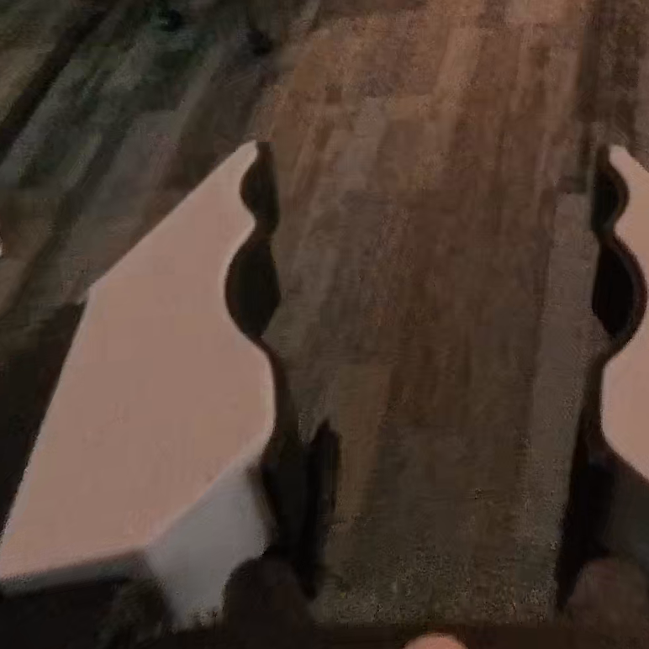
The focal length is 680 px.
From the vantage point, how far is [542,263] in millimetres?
1204

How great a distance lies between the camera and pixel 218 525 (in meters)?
0.072

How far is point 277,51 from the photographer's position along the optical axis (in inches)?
71.23

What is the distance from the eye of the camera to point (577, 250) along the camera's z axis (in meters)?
1.183

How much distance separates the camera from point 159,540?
70 mm

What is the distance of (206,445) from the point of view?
78 mm

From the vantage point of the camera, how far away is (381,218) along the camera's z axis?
1.405 meters
